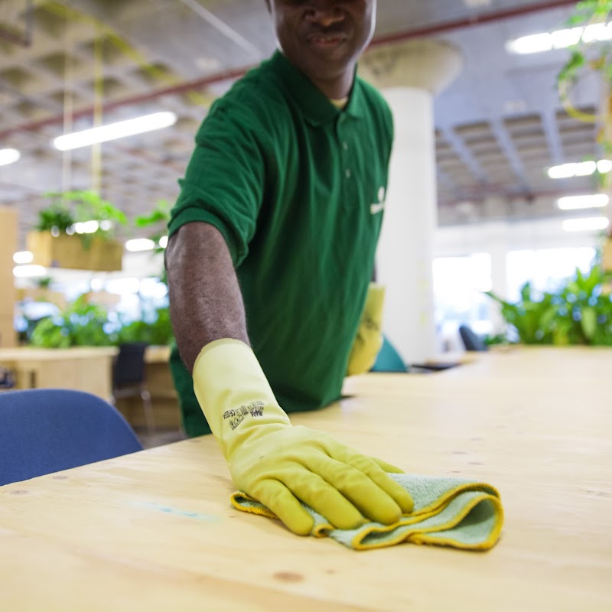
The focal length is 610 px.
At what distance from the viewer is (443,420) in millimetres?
1037

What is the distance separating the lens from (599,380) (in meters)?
1.67

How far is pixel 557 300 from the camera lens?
3822 mm

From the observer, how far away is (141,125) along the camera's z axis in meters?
6.79

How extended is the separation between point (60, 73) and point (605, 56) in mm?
5735

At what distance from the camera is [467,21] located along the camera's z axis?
533cm

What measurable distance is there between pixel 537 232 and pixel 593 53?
7.99m

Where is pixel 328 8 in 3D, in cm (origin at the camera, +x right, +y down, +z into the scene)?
(4, -55, 113)

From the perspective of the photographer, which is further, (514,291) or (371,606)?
(514,291)

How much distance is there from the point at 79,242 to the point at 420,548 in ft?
15.9

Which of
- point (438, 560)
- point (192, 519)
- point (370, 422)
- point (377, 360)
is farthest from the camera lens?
point (377, 360)

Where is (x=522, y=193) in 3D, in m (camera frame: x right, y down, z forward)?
(4.71, -2.46, 13.25)

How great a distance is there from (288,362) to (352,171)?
418 millimetres

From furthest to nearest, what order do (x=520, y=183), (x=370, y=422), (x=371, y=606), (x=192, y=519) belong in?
(x=520, y=183) > (x=370, y=422) > (x=192, y=519) > (x=371, y=606)

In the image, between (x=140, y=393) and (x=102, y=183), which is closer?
(x=140, y=393)

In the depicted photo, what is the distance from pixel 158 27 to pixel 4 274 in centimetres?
304

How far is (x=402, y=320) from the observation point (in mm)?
6047

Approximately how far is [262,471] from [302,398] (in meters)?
0.64

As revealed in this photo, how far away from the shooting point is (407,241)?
6.04 m

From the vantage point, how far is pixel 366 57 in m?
6.19

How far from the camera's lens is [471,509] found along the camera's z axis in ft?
1.72

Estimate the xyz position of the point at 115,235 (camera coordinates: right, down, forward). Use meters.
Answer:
(-1.74, -0.64, 5.54)

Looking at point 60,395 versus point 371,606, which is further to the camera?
point 60,395
